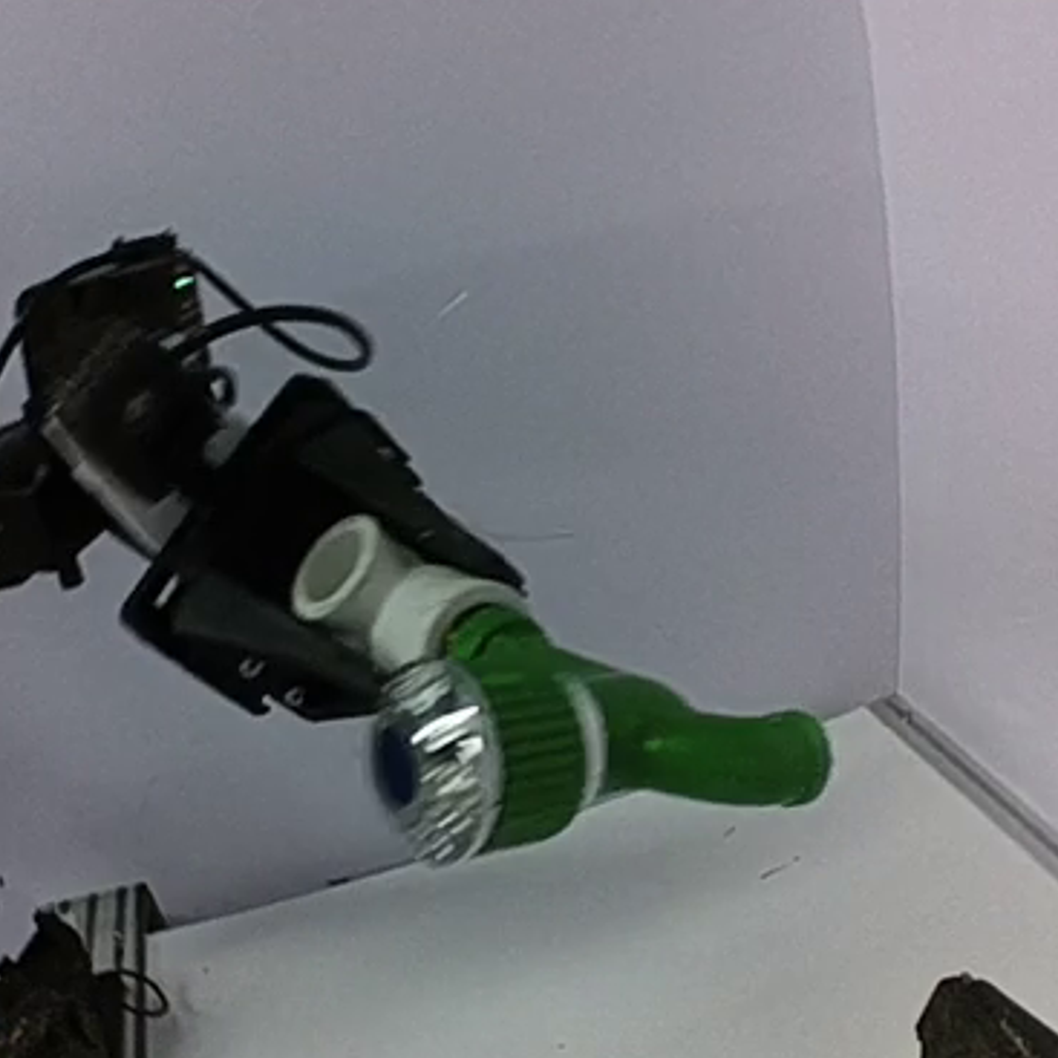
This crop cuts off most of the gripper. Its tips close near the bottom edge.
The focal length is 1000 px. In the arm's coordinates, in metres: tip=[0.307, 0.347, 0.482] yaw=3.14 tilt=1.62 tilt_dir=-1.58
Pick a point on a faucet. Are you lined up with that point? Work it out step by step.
Faucet: pixel (615, 745)
Going straight down, the gripper lands: below the picture
Error right in the picture ≈ 0.015 m
Error up in the picture ≈ 0.088 m
Picture right, in the arm's axes = (cos(yaw), sin(yaw)) = (cos(3.14), sin(3.14)) = (-1.000, 0.002)
Picture up, in the arm's axes = (-sin(yaw), cos(yaw)) = (-0.002, -1.000)
Move = error right · picture right + error up · picture up = 0.015 · (-1.000, 0.002) + 0.088 · (-0.002, -1.000) = (-0.015, -0.088) m
Target = tip + move = (0.307, 0.347) + (-0.015, -0.088) = (0.292, 0.259) m
Distance to move = √((-0.015)² + (-0.088)²) = 0.089 m
Lined up (within 0.02 m)? 0.089 ≥ 0.02, so no
